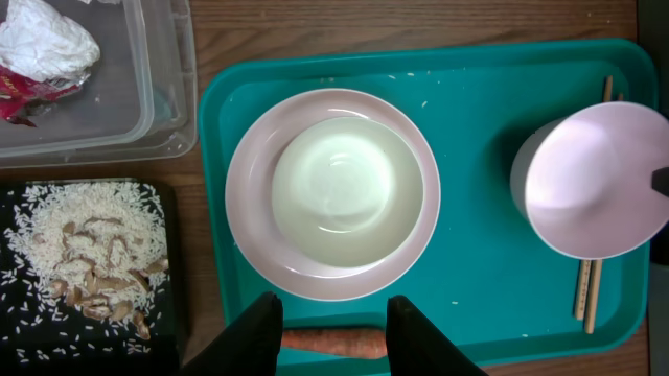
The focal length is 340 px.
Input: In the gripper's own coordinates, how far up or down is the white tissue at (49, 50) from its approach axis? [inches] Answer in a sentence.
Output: The gripper's vertical error to the white tissue at (49, 50), expressed in its own frame, is 2.1 in up.
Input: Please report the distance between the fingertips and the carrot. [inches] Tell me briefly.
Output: 9.6 in from the fingertips.
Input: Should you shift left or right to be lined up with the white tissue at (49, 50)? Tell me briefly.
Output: Left, as far as I can tell.
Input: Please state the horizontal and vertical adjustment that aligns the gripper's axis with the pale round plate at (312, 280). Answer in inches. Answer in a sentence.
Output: It's 0.8 in left and 5.5 in down in the gripper's frame.
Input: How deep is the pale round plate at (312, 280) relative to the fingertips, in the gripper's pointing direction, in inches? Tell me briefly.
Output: Approximately 6.8 in.
